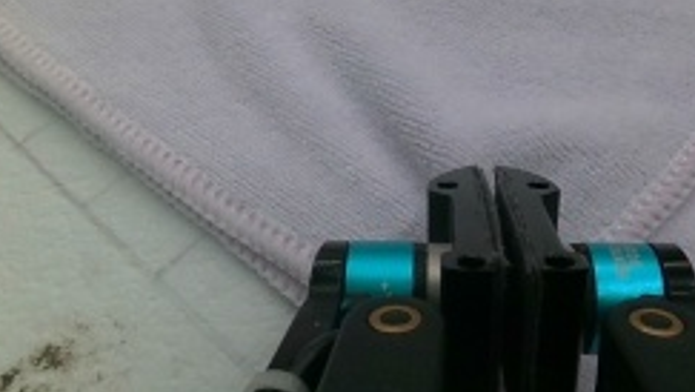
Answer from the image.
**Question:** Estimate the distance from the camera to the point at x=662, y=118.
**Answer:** As far as I can tell, the point at x=662, y=118 is 114 mm from the camera.

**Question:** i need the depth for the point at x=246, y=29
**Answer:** From the lens, the point at x=246, y=29 is about 148 mm away.

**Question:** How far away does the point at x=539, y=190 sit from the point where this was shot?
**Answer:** The depth of the point at x=539, y=190 is 91 mm.

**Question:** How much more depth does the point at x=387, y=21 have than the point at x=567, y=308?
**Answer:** Relative to the camera, the point at x=387, y=21 is deeper than the point at x=567, y=308 by 68 mm.

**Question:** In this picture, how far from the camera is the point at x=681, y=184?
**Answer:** From the viewpoint of this photo, the point at x=681, y=184 is 102 mm away.

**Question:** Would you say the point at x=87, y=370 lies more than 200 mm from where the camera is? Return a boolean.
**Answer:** False

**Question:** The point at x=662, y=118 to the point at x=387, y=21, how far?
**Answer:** The direct distance between the point at x=662, y=118 and the point at x=387, y=21 works out to 63 mm.

